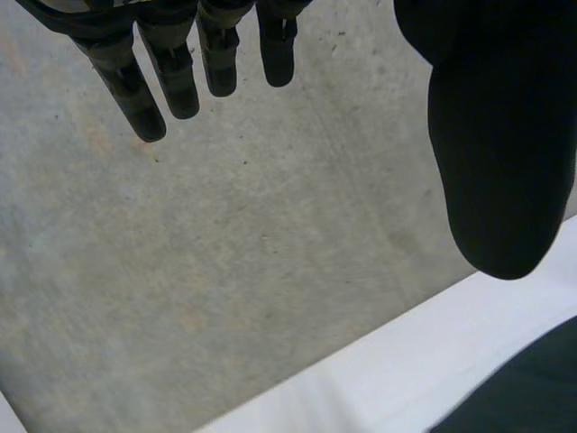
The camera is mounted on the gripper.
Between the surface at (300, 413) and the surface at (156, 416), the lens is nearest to the surface at (300, 413).
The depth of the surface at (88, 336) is 19.5 inches.
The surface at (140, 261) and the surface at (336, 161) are 12.6 inches apart.
